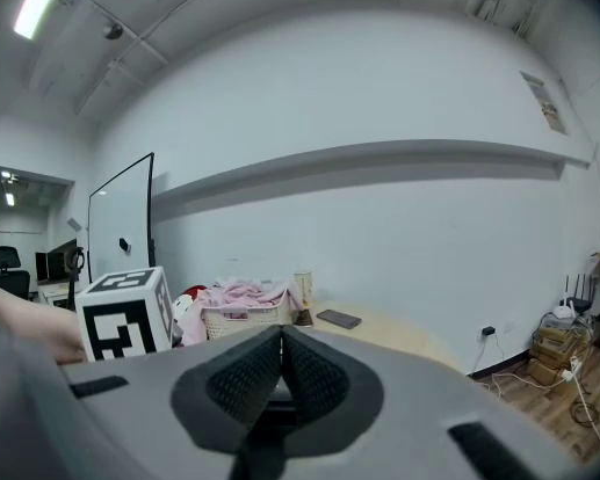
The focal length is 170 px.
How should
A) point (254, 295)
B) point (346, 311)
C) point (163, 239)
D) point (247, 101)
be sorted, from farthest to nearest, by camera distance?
point (163, 239) → point (247, 101) → point (346, 311) → point (254, 295)

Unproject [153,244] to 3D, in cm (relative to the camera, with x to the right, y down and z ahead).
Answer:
(-85.9, 2.3, 83.2)

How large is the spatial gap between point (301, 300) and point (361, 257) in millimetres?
405

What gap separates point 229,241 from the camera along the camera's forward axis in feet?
3.36

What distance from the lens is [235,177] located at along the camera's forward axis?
3.141 feet

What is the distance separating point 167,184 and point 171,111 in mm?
673

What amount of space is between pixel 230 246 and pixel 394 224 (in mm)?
932

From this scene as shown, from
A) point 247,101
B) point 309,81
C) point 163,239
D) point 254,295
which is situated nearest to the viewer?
point 254,295

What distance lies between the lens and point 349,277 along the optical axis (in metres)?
0.89

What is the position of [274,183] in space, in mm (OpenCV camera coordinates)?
(-143, -323, 967)

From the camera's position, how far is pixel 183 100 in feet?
3.19

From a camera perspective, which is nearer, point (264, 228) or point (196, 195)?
point (264, 228)

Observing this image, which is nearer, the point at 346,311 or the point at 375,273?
the point at 346,311

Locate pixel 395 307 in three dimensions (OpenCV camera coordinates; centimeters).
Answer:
(50.3, 35.1, 83.9)

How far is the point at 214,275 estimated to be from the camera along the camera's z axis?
1.05 m

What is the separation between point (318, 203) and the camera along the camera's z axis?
0.92 m

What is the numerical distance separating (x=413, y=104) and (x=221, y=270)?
145.1cm

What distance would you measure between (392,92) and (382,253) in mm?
853

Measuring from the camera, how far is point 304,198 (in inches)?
36.84

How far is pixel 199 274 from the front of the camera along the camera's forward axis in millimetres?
1071

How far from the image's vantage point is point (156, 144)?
101.3 centimetres

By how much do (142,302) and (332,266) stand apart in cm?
86.8

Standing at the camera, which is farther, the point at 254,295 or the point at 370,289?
the point at 370,289
